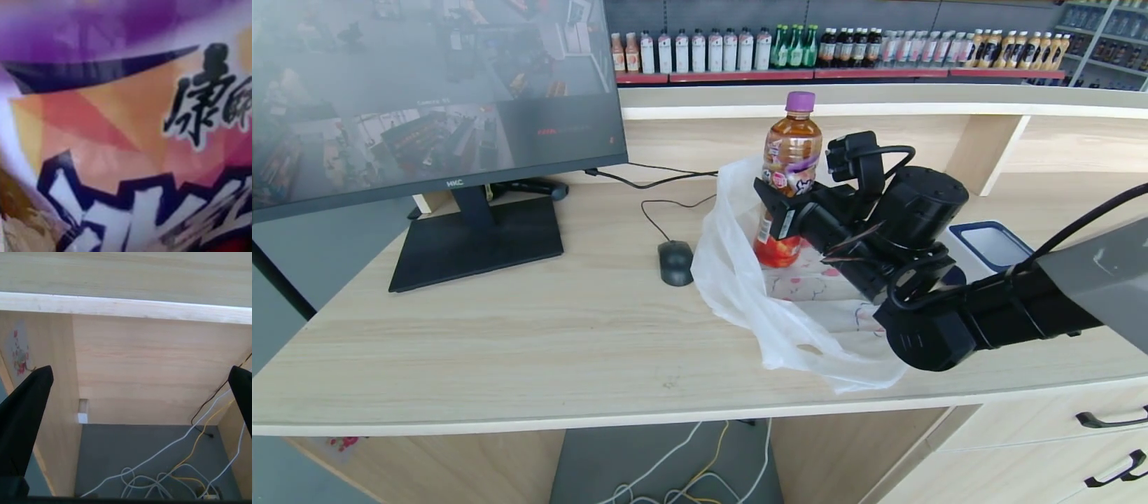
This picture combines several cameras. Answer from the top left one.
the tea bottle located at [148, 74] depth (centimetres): 6.1
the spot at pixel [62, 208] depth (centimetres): 7.4
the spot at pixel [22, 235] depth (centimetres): 8.8
